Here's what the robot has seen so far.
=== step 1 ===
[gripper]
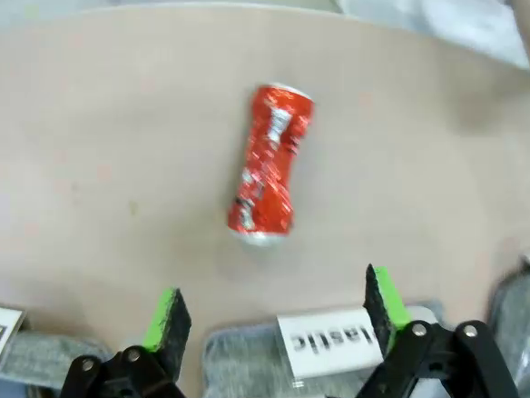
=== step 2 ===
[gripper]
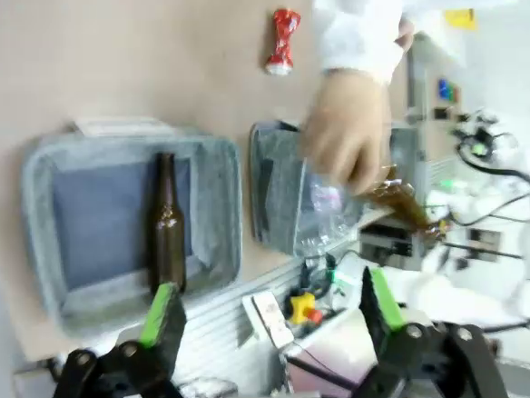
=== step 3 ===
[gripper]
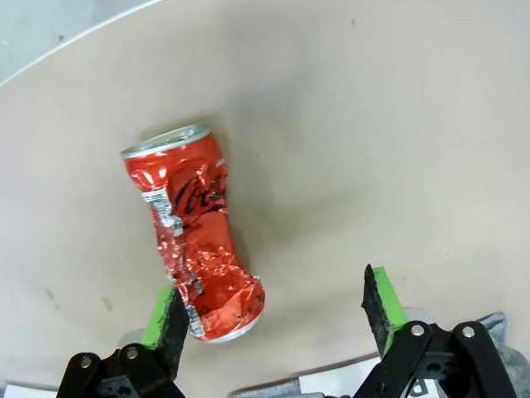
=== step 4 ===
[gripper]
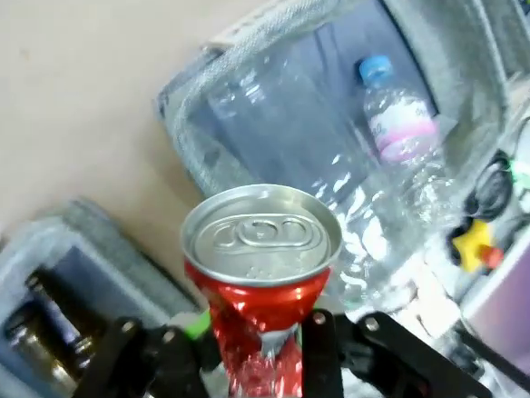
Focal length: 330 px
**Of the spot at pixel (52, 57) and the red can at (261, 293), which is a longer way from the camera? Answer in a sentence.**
The spot at pixel (52, 57) is farther.

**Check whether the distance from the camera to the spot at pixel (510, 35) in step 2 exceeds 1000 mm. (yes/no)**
yes

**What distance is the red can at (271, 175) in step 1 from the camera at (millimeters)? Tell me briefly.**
Close to 260 mm.

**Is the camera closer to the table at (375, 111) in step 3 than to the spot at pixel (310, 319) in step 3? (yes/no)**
yes

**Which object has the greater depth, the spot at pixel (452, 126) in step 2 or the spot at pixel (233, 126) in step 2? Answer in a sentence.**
The spot at pixel (452, 126) in step 2 is farther.

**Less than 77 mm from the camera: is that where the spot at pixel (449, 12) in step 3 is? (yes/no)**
no

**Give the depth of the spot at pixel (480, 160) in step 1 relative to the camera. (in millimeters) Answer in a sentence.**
I'd estimate 349 mm.

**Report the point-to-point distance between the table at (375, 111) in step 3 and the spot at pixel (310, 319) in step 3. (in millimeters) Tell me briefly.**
Somewhere around 156 mm.

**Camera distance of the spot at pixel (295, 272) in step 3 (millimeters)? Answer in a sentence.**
Its depth is about 224 mm.

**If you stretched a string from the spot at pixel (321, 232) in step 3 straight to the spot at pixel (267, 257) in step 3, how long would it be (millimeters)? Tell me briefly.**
About 40 mm.

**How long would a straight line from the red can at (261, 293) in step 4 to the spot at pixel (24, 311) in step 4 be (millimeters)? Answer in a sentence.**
I get 270 mm.

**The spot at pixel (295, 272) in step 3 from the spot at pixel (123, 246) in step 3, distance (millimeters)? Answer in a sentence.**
They're about 123 mm apart.

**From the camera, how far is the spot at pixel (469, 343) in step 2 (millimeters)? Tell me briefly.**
82 mm or so.

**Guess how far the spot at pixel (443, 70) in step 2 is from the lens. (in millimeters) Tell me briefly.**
2141 mm or so.

